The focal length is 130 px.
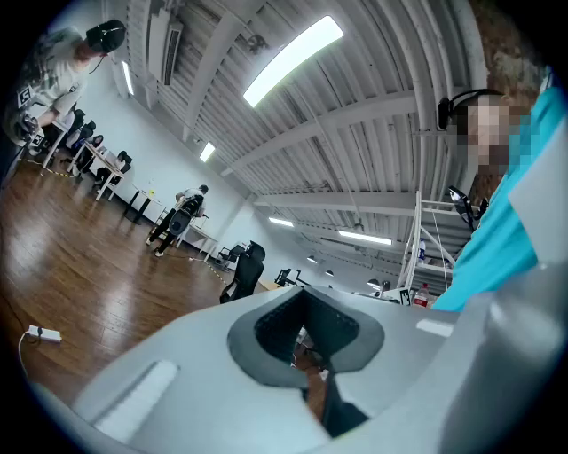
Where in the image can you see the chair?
[247, 271]

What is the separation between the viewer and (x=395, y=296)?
26.9 cm
